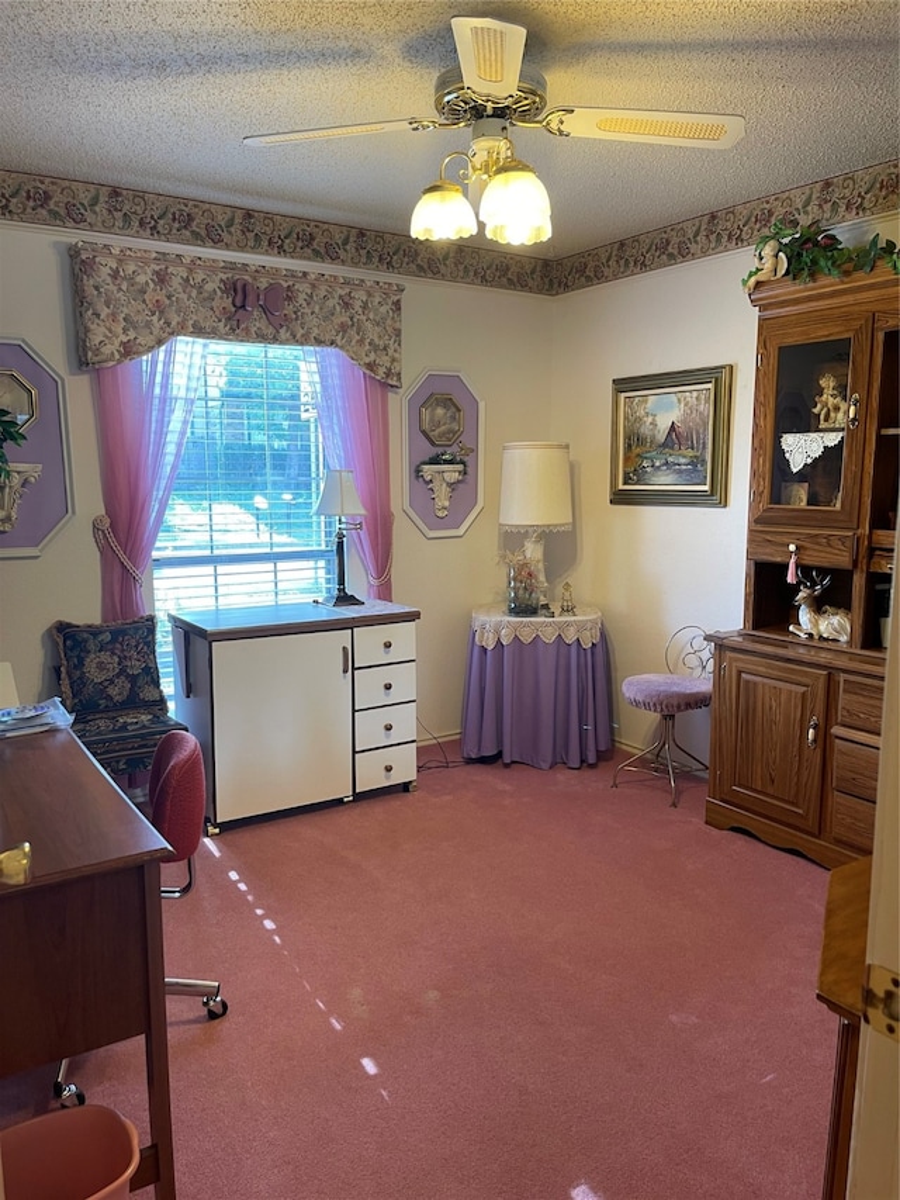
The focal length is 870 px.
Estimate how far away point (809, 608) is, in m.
3.45
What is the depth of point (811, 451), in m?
3.35
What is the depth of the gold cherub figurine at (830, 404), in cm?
327.7
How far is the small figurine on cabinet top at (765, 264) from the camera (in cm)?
334.4
